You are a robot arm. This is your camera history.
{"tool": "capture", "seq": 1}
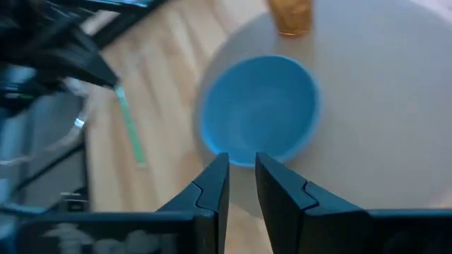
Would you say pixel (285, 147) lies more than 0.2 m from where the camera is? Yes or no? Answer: Yes.
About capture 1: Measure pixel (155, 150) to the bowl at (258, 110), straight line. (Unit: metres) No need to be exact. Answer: 0.20 m.
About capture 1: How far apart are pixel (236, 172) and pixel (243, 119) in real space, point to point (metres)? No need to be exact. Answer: 0.08 m.
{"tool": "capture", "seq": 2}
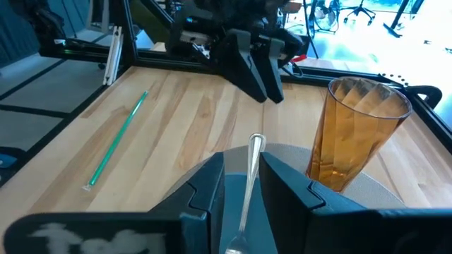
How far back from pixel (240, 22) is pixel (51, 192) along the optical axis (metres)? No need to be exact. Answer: 0.07 m.
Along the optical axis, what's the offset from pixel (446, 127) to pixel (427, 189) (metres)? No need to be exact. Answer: -0.10 m.
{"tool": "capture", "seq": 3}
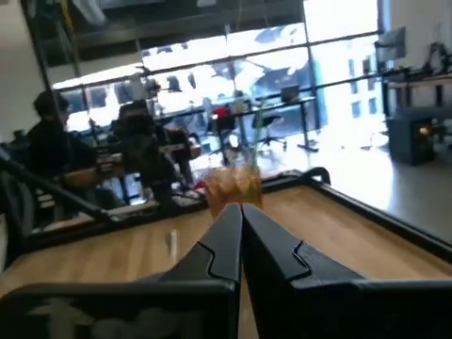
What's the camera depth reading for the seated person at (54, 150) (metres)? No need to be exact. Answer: 1.90 m.
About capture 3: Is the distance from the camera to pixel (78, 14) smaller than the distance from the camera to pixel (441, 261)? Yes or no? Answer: No.
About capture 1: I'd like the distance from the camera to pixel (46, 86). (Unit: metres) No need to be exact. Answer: 0.28 m.
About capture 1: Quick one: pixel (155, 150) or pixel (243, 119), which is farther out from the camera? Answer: Pixel (155, 150).
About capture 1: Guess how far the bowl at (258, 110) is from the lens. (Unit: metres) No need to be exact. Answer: 0.34 m.
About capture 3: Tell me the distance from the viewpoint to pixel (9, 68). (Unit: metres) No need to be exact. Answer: 3.51 m.
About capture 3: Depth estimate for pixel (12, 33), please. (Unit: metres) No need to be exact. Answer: 3.50 m.
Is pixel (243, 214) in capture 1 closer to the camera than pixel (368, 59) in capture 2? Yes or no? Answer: Yes.
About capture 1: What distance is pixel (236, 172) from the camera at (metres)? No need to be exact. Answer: 0.33 m.
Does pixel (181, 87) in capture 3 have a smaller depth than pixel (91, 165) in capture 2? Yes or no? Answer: No.
